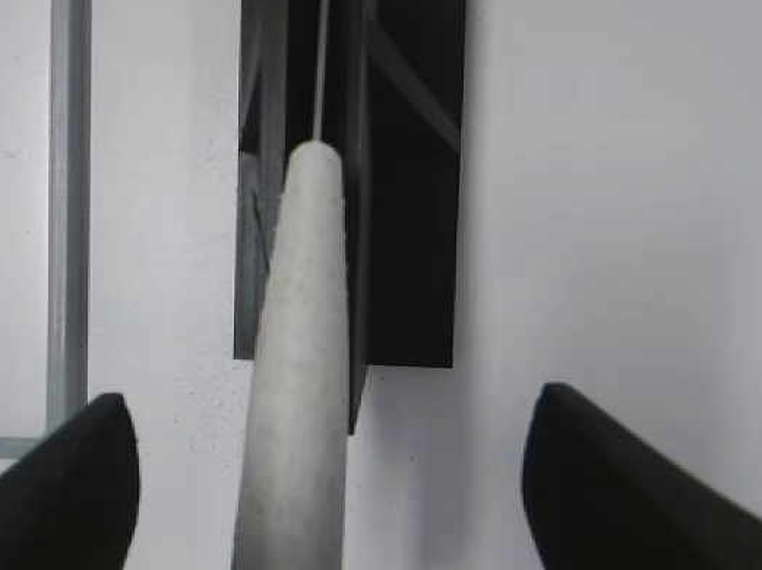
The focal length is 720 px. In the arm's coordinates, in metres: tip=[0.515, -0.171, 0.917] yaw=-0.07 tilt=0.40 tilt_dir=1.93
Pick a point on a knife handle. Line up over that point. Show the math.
Knife handle: pixel (297, 411)
Where the gripper would land: (333, 448)
Error right in the picture ~ -0.005 m
Error up in the picture ~ 0.007 m
Picture right, in the arm's axes = (cos(yaw), sin(yaw)) = (cos(-0.07), sin(-0.07)) = (0.998, -0.070)
Picture up, in the arm's axes = (-sin(yaw), cos(yaw)) = (0.070, 0.998)
Move = error right * picture right + error up * picture up = -0.005 * (0.998, -0.070) + 0.007 * (0.070, 0.998) = (-0.005, 0.007) m
New position = tip + move = (0.515, -0.171) + (-0.005, 0.007) = (0.510, -0.164) m
Length of the move = sqrt((-0.005)**2 + 0.007**2) = 0.009 m
Lined up before moving (within 0.02 m)? 0.009 < 0.02, so yes
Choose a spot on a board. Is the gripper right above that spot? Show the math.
Board: pixel (69, 266)
Where the gripper would land: (333, 448)
Error right in the picture ~ -0.115 m
Error up in the picture ~ 0.028 m
Picture right, in the arm's axes = (cos(yaw), sin(yaw)) = (cos(-0.07), sin(-0.07)) = (0.998, -0.070)
Picture up, in the arm's axes = (-sin(yaw), cos(yaw)) = (0.070, 0.998)
Move = error right * picture right + error up * picture up = -0.115 * (0.998, -0.070) + 0.028 * (0.070, 0.998) = (-0.113, 0.036) m
New position = tip + move = (0.515, -0.171) + (-0.113, 0.036) = (0.402, -0.135) m
Length of the move = sqrt((-0.113)**2 + 0.036**2) = 0.119 m
Lined up (within 0.02 m)? 0.119 >= 0.02, so no
